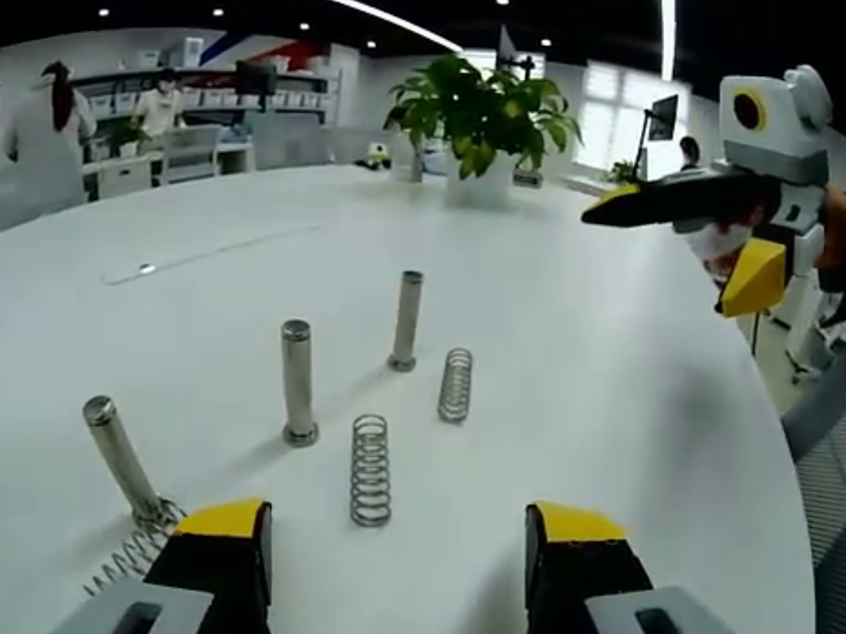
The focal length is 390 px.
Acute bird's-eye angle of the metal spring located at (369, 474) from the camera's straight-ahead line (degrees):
12
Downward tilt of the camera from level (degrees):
27
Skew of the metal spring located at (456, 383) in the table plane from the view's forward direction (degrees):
3
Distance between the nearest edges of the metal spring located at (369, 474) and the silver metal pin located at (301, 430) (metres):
0.015
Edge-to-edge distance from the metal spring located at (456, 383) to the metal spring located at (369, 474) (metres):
0.030
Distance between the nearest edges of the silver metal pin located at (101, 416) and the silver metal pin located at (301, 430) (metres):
0.065
